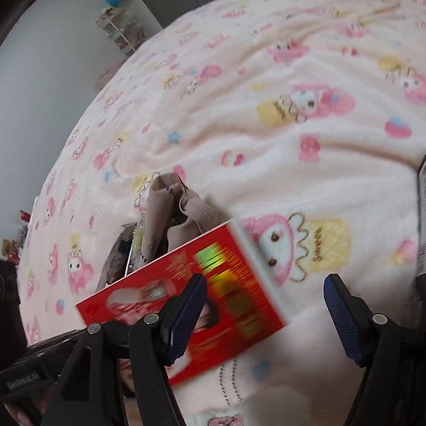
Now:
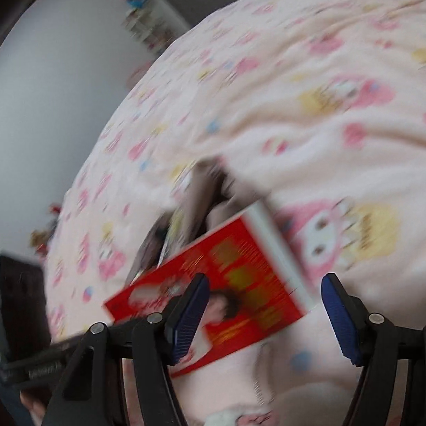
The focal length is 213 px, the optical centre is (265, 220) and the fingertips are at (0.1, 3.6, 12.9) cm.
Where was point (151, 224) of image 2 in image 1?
[115, 236]
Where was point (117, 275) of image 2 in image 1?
[87, 288]
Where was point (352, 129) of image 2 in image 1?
[309, 140]
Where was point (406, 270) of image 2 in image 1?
[361, 280]
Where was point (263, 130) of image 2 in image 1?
[221, 142]
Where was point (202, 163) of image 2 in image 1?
[160, 180]
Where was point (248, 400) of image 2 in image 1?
[220, 405]
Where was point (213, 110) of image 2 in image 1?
[174, 121]
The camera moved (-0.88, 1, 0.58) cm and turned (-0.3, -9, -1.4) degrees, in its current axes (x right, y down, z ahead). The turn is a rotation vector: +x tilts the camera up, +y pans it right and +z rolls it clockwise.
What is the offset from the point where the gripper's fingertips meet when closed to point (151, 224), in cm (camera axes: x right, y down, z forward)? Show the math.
Match in image 1: (115, 236)
Lens distortion: too large to triangulate
Depth ≈ 24.3 cm
Right of the camera ≈ -14.5 cm
Down from the camera ≈ 0.5 cm
Offset = (right, down, depth) - fingertips = (-14.5, 0.5, 24.3) - (0.1, 3.6, 12.9) = (-14.6, -3.1, 11.4) cm
Is that point where the fingertips would close? no
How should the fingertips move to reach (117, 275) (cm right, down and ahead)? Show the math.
Match in image 1: (87, 288)
Lens distortion: too large to triangulate
Depth ≈ 24.0 cm
Right of the camera ≈ -20.8 cm
Down from the camera ≈ 7.9 cm
Offset = (right, down, depth) - fingertips = (-20.8, 7.9, 24.0) - (0.1, 3.6, 12.9) = (-20.9, 4.3, 11.1) cm
Is that point where the fingertips would close? no
